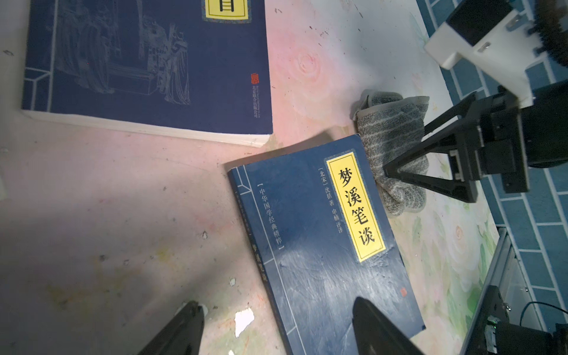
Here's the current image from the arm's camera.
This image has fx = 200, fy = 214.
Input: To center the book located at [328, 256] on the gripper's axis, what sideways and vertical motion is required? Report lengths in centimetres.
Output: Right: 4.1 cm; down: 3.0 cm.
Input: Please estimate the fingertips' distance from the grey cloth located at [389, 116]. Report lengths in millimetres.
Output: 211 mm.
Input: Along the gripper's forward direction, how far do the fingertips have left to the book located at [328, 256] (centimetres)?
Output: 5.8 cm.
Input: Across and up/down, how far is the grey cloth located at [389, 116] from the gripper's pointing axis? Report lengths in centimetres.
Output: Right: 12.1 cm; up: 5.7 cm.
